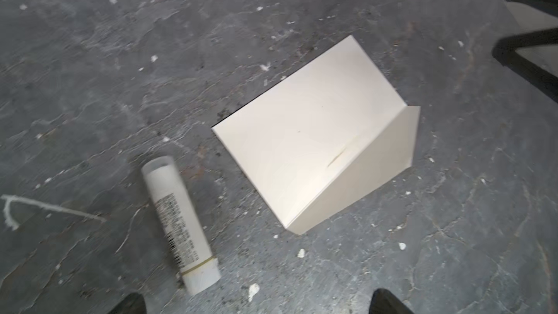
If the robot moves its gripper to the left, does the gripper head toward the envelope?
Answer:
nope
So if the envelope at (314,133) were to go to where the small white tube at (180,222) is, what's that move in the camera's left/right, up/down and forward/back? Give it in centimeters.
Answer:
left 11.6 centimeters, then down 6.8 centimeters, then back 8.5 centimeters
